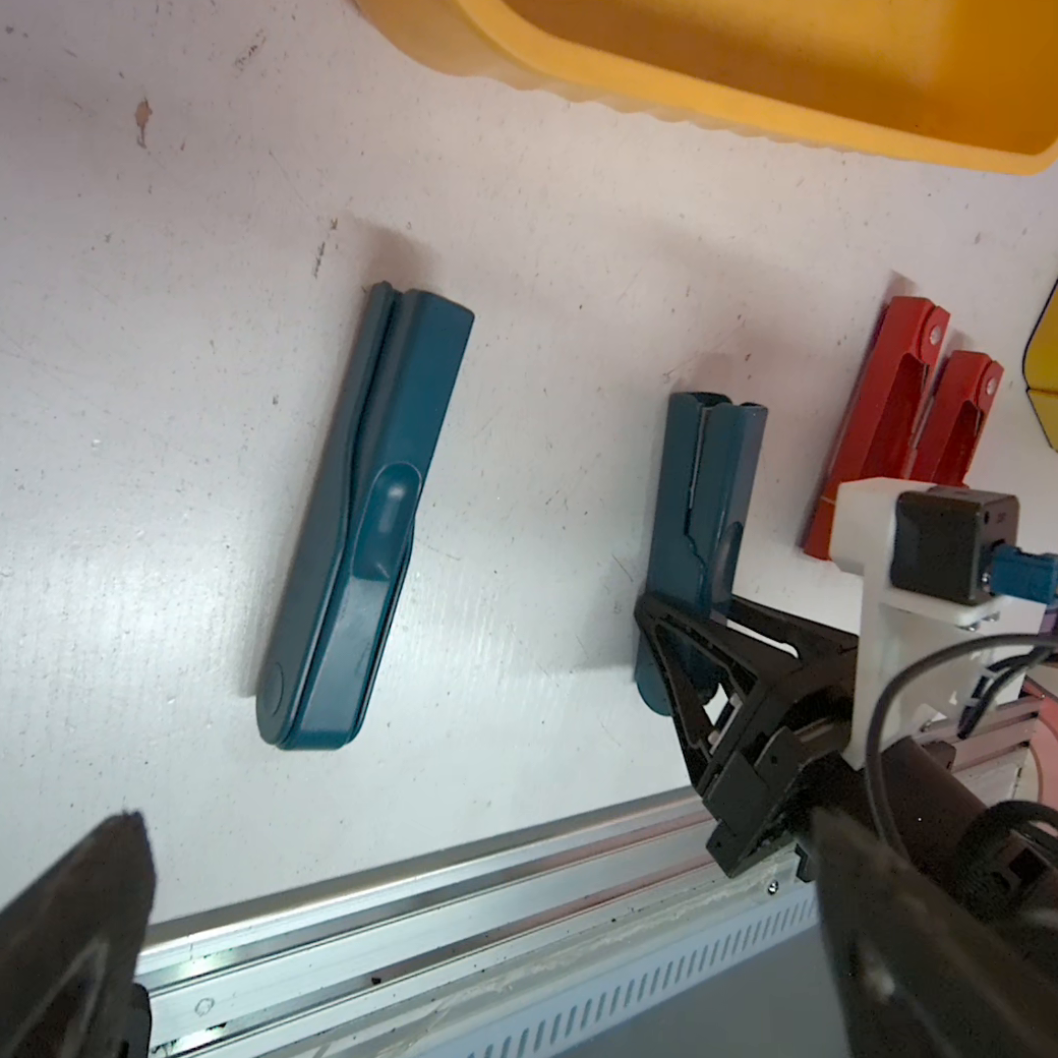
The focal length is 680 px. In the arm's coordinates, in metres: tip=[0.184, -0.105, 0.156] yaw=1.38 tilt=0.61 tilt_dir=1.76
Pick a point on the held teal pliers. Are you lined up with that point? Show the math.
Held teal pliers: at (708, 462)
Where the gripper would land if it went straight down: (219, 539)
Error right in the image ≈ 0.195 m
Error up in the image ≈ 0.001 m
Image right, in the arm's axes = (cos(yaw), sin(yaw)) = (cos(1.38), sin(1.38)) = (0.190, 0.982)
Image up, in the arm's axes = (-sin(yaw), cos(yaw)) = (-0.982, 0.190)
Move = error right × image right + error up × image up = 0.195 × (0.190, 0.982) + 0.001 × (-0.982, 0.190) = (0.036, 0.192) m
Goal = tip + move = (0.184, -0.105) + (0.036, 0.192) = (0.220, 0.087) m
Distance to move = √(0.036² + 0.192²) = 0.195 m
Lined up (within 0.02 m)? 0.195 ≥ 0.02, so no
